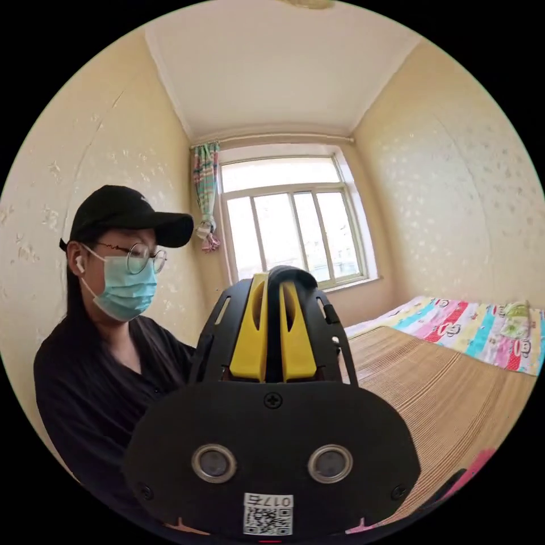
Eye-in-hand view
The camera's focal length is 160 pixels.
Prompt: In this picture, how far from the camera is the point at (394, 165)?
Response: 111cm

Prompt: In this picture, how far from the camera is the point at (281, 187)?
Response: 168cm

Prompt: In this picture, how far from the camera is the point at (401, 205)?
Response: 122cm

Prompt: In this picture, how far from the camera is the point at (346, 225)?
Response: 175cm

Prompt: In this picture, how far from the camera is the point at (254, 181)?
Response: 166cm

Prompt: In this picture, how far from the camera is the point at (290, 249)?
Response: 171cm

